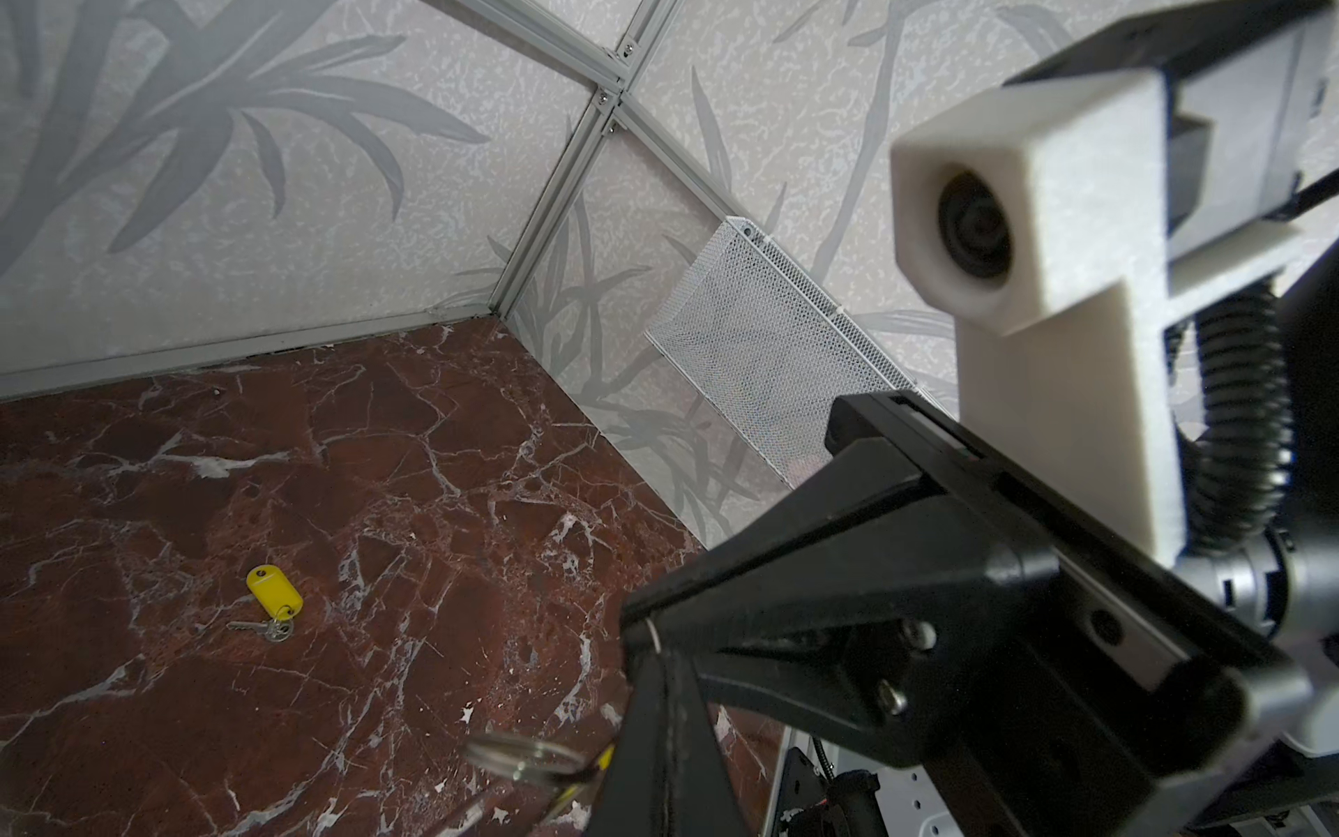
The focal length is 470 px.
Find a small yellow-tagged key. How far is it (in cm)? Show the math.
Pixel: (272, 588)
Opposite edges: (255, 567), (293, 616)
Size in the image = √((293 − 255)² + (616 − 567)²) = 62 px
True size ≈ 5.0 cm
Distance = focal length × true size ÷ size in the image = 470 × 5.0 ÷ 62 = 37.9 cm
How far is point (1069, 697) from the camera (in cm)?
9.2
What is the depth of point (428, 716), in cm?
38.7
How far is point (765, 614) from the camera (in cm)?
10.0
